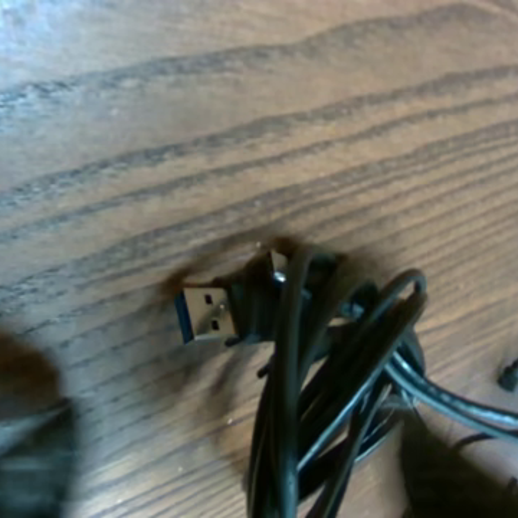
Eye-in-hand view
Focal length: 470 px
What's the forward offset of the small plug at x=512, y=373 from the fingertips along the tool axis? Give it in centimeters.
Looks like 20.5 cm.
